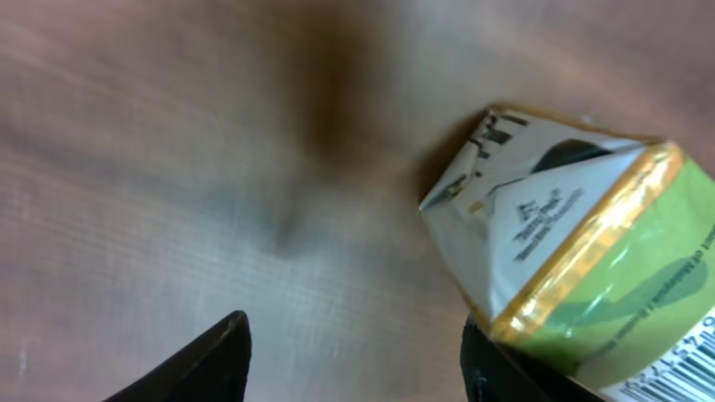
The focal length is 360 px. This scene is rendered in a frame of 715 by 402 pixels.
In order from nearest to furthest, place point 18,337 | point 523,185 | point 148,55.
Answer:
point 523,185 < point 148,55 < point 18,337

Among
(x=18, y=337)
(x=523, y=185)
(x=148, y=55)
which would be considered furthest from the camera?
(x=18, y=337)

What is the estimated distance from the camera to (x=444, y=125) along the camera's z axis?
0.101m

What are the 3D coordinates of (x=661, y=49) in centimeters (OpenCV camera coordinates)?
(8.1, -3.9, 9.4)

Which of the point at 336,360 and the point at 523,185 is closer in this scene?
the point at 523,185

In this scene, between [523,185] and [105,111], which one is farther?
[105,111]

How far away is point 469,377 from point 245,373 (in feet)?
0.186

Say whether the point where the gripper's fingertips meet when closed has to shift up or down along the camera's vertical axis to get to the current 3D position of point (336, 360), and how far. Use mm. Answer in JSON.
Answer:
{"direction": "down", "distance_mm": 24}

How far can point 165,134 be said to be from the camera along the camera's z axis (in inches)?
3.95

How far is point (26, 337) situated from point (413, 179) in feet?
0.476

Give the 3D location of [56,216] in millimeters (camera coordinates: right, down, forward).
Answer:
(-91, 5, 109)

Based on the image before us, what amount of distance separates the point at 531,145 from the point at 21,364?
183 millimetres

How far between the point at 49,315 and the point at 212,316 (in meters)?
0.056

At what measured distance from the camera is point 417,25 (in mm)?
91

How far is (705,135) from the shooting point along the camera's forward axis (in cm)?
10.3

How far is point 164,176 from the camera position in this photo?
0.105 metres

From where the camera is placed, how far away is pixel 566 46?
0.306ft

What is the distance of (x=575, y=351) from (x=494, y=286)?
0.019m

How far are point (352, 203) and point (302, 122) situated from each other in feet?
0.092

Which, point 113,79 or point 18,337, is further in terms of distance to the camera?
point 18,337

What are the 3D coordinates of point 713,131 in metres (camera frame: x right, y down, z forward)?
(0.102, -0.019, 0.103)

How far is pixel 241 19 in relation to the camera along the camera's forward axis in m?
0.090

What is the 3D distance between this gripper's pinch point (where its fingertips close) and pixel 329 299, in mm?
29

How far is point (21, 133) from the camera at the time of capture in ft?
0.327

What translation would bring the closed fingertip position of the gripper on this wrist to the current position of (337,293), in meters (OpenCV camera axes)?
(-0.005, -0.003, 0.027)

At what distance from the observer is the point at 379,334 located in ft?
0.421

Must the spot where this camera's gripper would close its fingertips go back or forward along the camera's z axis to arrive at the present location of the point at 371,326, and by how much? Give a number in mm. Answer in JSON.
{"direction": "forward", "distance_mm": 32}
